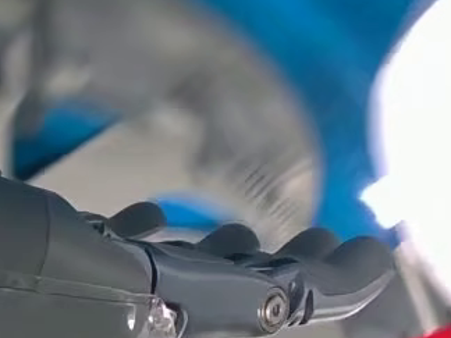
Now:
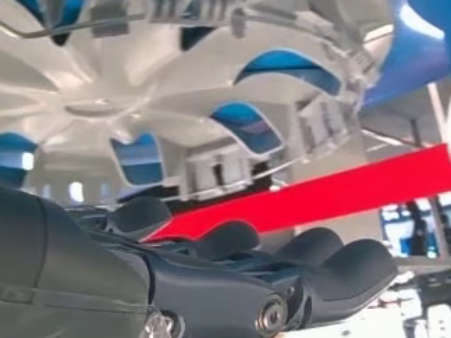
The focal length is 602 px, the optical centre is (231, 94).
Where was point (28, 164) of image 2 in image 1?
out of view
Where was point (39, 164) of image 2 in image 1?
out of view
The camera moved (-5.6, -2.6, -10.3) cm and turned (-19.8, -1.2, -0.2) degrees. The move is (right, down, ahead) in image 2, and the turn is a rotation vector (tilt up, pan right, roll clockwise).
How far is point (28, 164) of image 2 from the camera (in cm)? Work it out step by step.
Same point in image 1: out of view, so can't triangulate
Depth ≈ 50.6 cm
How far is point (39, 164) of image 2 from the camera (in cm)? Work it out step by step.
Same point in image 1: out of view, so can't triangulate
Depth ≈ 51.0 cm
